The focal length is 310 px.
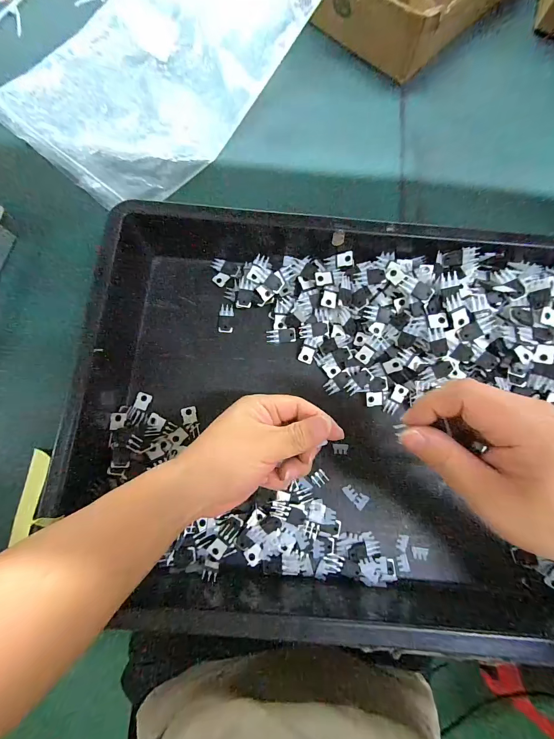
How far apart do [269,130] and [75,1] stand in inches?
16.74

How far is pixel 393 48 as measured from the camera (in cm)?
42.8

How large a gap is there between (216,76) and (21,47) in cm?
35.3

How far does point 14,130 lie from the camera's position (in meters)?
0.423

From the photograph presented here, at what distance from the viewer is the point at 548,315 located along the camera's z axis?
0.279 m

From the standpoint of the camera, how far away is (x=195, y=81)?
1.409 feet

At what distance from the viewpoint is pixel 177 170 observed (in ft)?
1.358

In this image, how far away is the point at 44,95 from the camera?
445 mm

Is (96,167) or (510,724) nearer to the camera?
(96,167)

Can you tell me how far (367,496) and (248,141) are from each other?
480mm

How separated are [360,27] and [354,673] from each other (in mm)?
786

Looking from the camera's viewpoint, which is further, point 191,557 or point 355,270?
point 355,270

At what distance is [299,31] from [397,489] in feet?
2.032

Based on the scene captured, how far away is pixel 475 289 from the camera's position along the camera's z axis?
305 mm

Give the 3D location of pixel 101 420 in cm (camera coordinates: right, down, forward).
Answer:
(-17.4, 5.0, 30.4)

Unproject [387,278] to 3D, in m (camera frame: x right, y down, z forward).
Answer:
(0.117, -0.096, 0.324)

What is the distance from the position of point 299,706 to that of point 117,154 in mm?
665

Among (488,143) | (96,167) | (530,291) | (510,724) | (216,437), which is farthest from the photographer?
(510,724)

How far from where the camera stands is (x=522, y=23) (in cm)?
50.6

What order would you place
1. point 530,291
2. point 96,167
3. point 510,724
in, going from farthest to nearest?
point 510,724, point 96,167, point 530,291

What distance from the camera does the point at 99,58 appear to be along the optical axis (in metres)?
0.461

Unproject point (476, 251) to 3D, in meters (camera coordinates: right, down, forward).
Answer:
(0.203, -0.120, 0.312)

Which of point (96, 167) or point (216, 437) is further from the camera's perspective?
point (96, 167)
